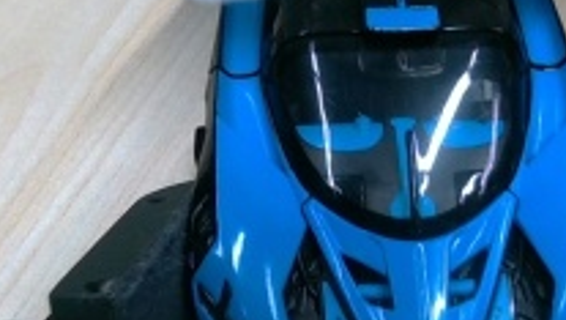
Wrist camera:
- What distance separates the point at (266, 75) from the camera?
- About 0.086 m.
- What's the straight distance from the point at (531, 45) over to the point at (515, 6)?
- About 0.007 m.
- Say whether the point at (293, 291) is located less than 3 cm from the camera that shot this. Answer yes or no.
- No.
